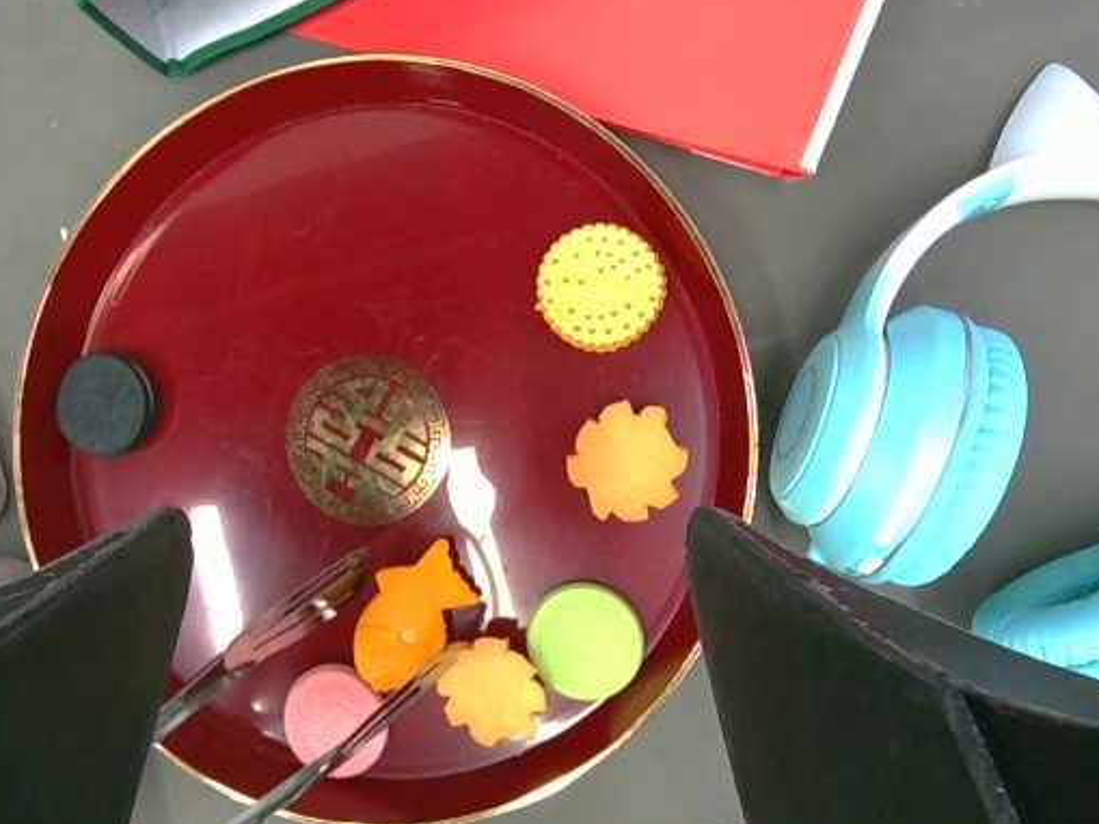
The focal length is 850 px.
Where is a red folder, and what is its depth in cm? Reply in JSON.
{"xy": [700, 16], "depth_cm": 30.3}
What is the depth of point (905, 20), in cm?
31.1
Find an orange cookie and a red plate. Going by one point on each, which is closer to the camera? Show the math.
Orange cookie: at (627, 462), depth ≈ 31.3 cm
Red plate: at (350, 210), depth ≈ 35.2 cm
Depths: 31.3 < 35.2
Closer to the camera: orange cookie
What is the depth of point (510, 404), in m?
0.34
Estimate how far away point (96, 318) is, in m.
0.37
